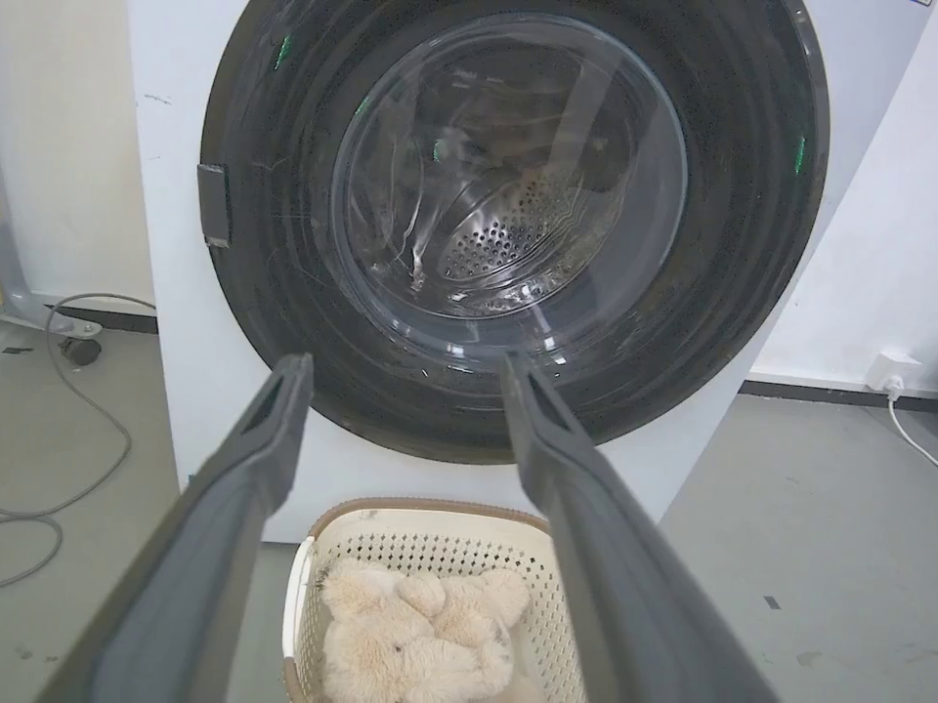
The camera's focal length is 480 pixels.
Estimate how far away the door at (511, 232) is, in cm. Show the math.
Physical span ≈ 49.0 cm
Endpoints: (204, 232), (809, 232)
Apparent span = 809 - 204 = 605 px
Depth = focal length * physical span / apparent span = 480 * 49.0 / 605 = 38.9 cm
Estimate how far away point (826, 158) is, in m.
0.35
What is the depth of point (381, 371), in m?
0.47
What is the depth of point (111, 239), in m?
0.96
